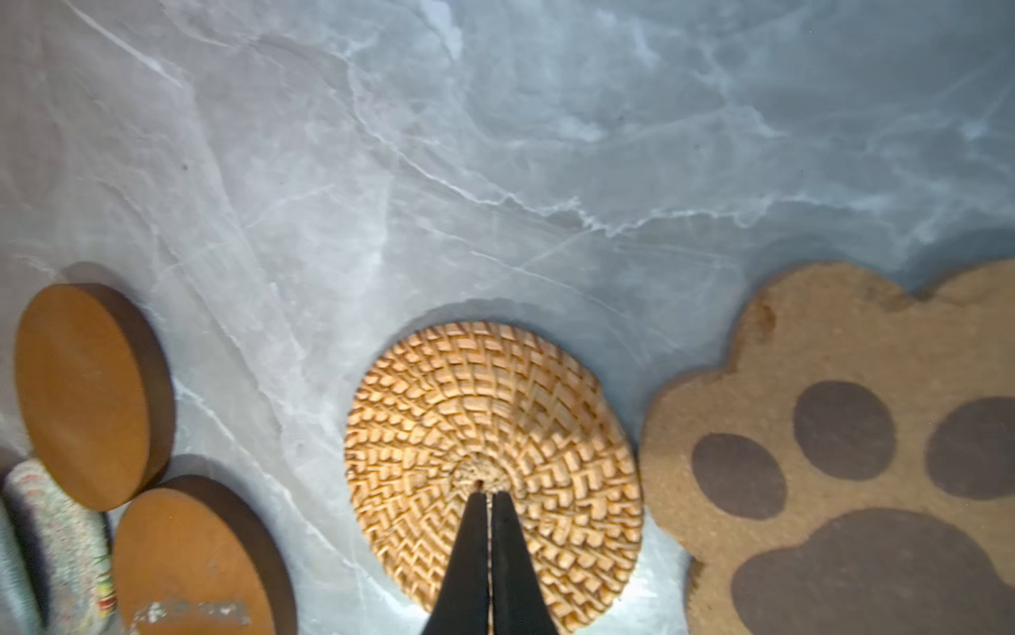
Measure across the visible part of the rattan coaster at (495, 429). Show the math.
Real span ≈ 10.4 cm
Edge pixels: (346, 450), (640, 492)
Span in pixels = √((640 − 346)² + (492 − 450)²) = 297 px
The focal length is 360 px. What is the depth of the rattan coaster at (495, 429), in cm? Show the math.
Depth = focal length × real span ÷ span in pixels = 360 × 10.4 ÷ 297 = 12.6 cm
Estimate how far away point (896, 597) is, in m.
0.09
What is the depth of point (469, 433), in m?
0.12
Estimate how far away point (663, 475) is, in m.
0.10
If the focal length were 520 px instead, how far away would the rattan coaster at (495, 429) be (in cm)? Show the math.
Depth = focal length × real span ÷ span in pixels = 520 × 10.4 ÷ 297 = 18.2 cm
